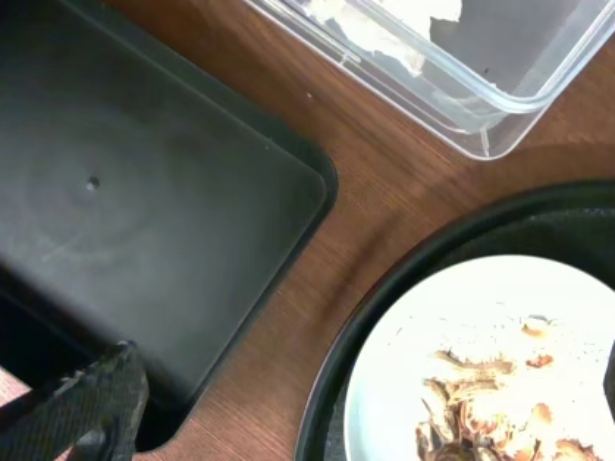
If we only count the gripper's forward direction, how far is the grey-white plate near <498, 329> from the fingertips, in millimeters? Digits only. 147
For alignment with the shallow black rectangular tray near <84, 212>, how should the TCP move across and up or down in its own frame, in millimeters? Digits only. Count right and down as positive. (-182, +64)
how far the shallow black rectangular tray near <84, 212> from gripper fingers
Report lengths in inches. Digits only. 10.6
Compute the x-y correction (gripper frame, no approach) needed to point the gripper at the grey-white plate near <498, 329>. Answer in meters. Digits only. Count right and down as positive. (+0.070, +0.121)
